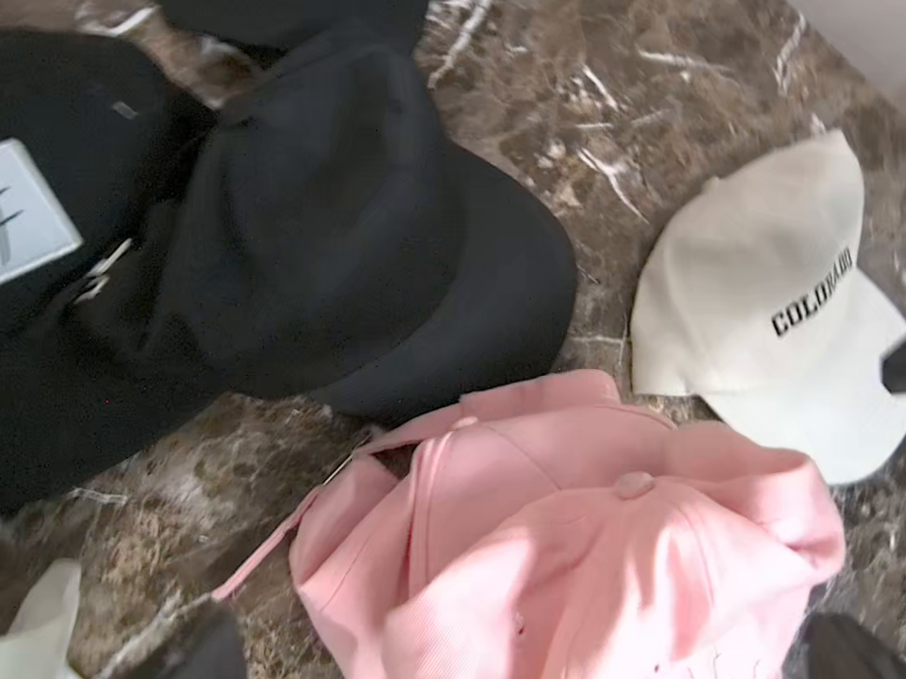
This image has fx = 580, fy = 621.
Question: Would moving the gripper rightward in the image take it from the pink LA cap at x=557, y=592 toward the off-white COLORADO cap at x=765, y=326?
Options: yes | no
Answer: yes

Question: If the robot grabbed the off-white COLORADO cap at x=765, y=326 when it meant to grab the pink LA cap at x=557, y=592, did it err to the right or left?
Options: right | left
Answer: right

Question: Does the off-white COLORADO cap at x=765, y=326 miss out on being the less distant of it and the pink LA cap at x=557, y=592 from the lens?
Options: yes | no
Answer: yes

